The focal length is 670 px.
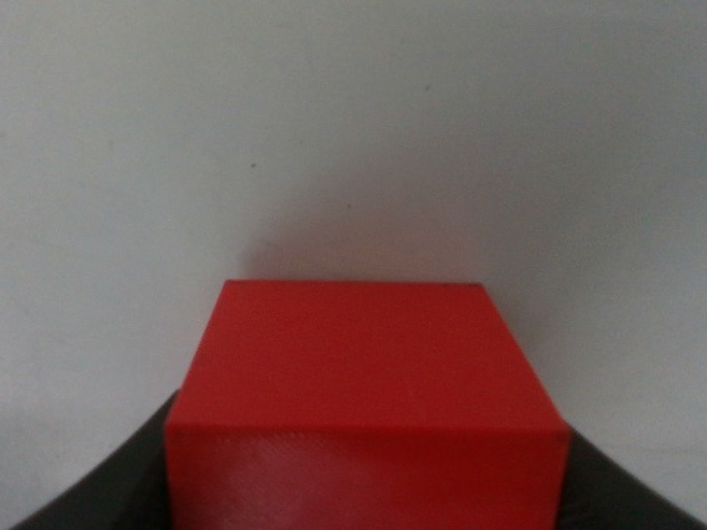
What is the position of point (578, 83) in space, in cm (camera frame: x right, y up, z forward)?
(4.1, 3.4, 12.6)

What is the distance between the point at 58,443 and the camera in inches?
6.09

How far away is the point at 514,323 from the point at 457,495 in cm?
6.0

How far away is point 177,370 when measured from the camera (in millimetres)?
146

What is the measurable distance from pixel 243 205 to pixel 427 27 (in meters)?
0.049

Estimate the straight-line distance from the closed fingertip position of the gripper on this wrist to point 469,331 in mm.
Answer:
28

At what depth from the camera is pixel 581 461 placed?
9.4 cm

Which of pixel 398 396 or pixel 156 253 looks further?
pixel 156 253

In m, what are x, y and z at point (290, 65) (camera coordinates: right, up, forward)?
(-0.012, 0.037, 0.124)

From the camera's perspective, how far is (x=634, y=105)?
0.419 feet

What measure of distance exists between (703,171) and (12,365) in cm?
14.9

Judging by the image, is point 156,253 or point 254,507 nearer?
point 254,507

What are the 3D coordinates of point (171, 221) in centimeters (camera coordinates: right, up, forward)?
(-3.7, 0.9, 13.3)

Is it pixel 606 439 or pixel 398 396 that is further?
pixel 606 439

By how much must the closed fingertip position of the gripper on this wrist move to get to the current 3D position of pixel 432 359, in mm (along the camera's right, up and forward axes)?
(13, 16, -12)

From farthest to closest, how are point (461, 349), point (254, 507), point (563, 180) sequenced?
point (563, 180)
point (461, 349)
point (254, 507)

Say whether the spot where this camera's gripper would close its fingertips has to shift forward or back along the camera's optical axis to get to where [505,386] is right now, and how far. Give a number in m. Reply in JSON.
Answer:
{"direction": "back", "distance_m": 0.018}

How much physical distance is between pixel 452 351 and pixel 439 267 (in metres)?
0.031

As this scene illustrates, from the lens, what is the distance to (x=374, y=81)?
0.126 metres

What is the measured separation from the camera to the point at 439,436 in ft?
0.288

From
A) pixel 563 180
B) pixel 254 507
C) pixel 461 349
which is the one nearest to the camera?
pixel 254 507

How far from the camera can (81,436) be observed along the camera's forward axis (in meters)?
0.154

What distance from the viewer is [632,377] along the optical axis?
147mm

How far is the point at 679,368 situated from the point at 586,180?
47 mm

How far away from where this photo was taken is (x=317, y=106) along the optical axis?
0.416 ft

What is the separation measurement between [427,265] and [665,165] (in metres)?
0.048

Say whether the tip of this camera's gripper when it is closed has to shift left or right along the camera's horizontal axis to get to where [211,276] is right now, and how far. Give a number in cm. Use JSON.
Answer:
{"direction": "left", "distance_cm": 3.0}
